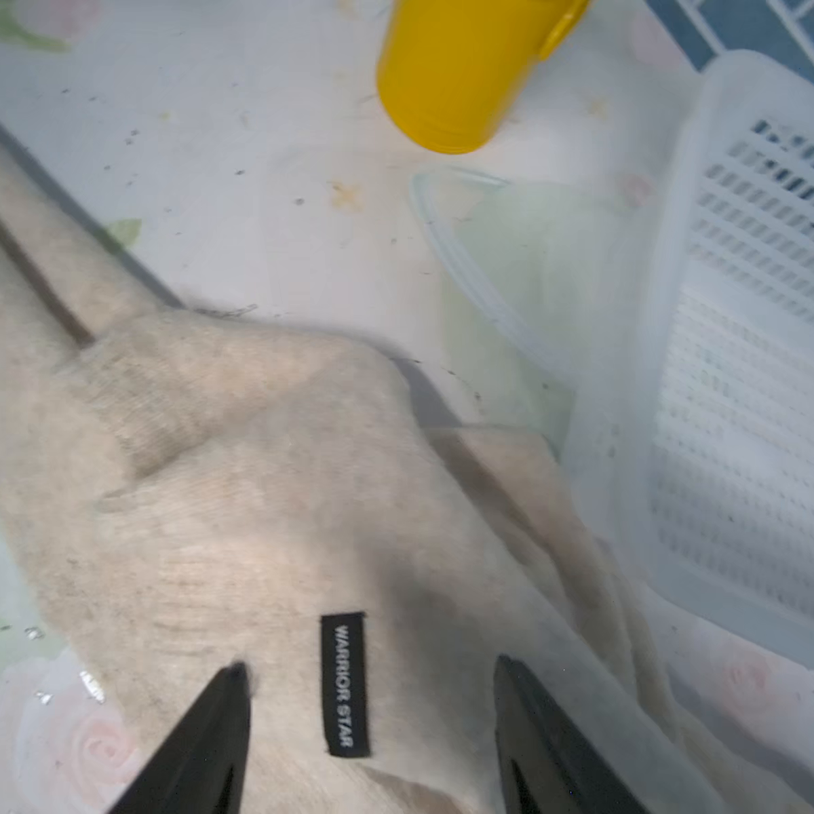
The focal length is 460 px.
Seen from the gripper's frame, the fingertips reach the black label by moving five millimetres left, fifty-one millimetres down and thirty-five millimetres forward.
